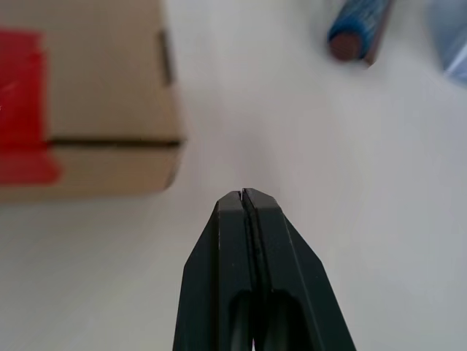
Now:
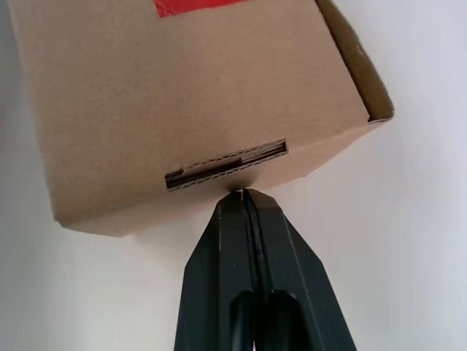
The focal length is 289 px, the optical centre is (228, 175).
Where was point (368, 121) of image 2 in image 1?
moved
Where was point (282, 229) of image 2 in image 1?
on the gripper
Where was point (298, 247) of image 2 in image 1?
on the gripper
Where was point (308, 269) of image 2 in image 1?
on the gripper
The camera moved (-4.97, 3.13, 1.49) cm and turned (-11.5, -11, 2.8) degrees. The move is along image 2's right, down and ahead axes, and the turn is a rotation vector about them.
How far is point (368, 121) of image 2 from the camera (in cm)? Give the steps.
Same point in image 1: it moved, so can't triangulate
Depth by eye ~ 8.9 cm
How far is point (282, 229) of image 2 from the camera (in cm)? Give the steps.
Same point in image 1: it moves with the camera, so can't triangulate
Depth by eye ~ 7.1 cm
